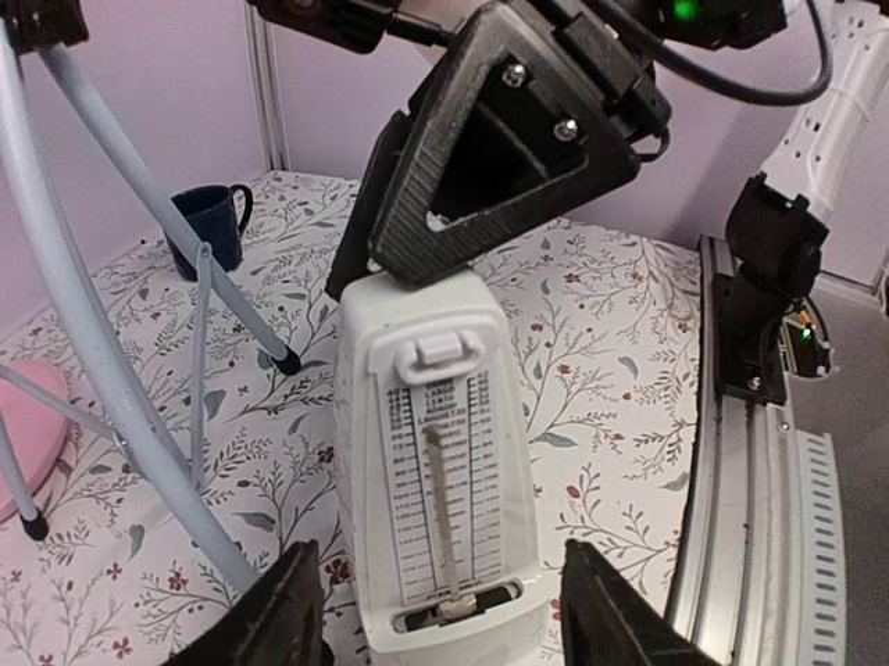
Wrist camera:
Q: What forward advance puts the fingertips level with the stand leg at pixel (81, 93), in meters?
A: 0.110 meters.
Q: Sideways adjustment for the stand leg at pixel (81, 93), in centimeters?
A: Left 15.4 centimeters.
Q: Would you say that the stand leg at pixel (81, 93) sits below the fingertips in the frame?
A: No.
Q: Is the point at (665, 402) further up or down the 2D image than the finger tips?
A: Up.
